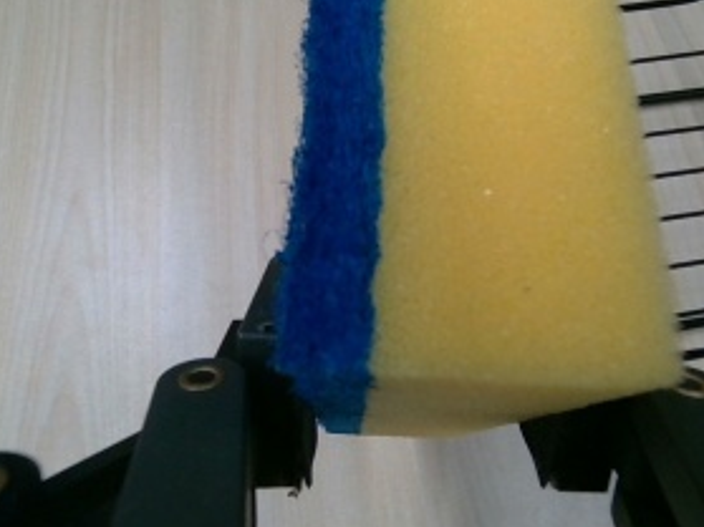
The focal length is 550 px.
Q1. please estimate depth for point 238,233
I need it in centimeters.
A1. around 23.6 cm

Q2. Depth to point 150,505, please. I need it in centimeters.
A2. around 5.2 cm

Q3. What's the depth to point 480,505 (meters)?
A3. around 0.198 m

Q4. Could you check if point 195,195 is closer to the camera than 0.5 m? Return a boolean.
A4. true

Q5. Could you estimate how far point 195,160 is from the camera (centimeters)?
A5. around 24.9 cm

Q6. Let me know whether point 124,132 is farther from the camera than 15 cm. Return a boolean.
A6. true

